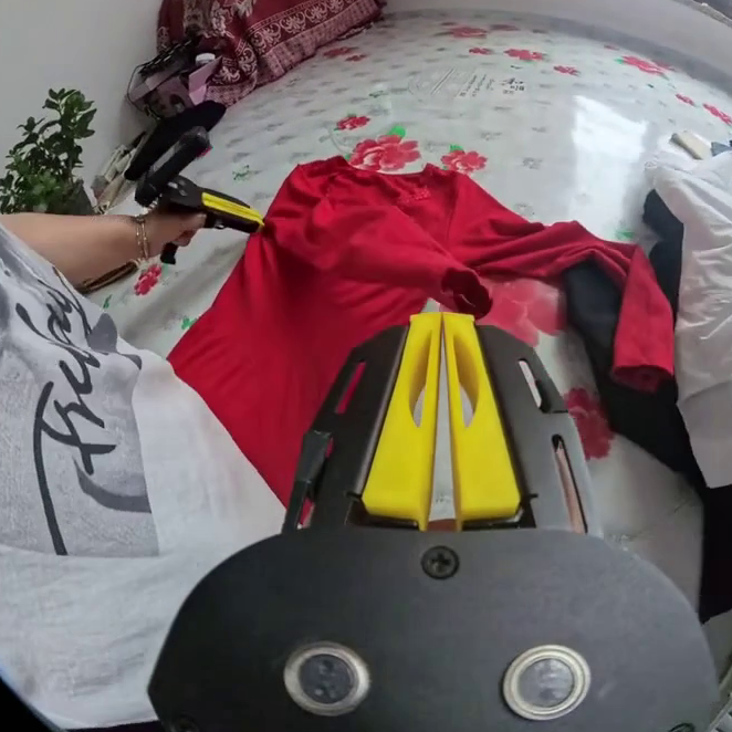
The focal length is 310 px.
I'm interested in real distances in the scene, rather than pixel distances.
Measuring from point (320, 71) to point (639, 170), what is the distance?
103.7 cm

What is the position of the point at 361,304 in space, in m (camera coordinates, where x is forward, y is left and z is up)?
(0.371, 0.007, 0.073)

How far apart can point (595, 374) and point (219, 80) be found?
53.42 inches

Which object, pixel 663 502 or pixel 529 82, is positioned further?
pixel 529 82

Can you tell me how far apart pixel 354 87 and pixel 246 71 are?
51.3cm

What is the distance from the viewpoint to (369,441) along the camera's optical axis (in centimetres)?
7.6

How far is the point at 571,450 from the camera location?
6.2 cm

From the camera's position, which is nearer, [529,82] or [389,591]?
[389,591]

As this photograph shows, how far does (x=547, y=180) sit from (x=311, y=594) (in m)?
0.549

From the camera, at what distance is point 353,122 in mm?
558

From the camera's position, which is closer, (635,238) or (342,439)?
(342,439)

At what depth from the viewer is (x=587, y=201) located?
0.343 m

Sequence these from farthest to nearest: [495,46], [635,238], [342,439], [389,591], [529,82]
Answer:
1. [495,46]
2. [529,82]
3. [635,238]
4. [342,439]
5. [389,591]

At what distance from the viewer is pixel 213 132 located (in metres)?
0.734

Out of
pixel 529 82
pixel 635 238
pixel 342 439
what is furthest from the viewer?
pixel 529 82

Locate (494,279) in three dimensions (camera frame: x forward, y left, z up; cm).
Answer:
(33.8, -15.3, 10.3)

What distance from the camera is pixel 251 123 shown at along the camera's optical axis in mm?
687

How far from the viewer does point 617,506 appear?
22.0 cm

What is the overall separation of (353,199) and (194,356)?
331 mm

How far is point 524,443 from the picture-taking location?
66 mm

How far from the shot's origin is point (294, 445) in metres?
0.332

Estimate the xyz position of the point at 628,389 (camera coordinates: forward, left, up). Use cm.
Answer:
(22.0, -23.8, -3.0)

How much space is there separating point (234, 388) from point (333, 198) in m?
0.322
